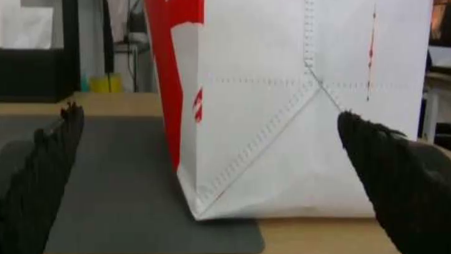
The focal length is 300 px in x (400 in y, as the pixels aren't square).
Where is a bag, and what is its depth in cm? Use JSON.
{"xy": [272, 48], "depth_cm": 25.3}
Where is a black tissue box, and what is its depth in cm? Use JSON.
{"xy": [19, 74], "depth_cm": 70.4}
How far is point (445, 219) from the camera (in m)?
0.07
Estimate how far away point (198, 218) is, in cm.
27.4
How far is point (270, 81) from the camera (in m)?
0.26
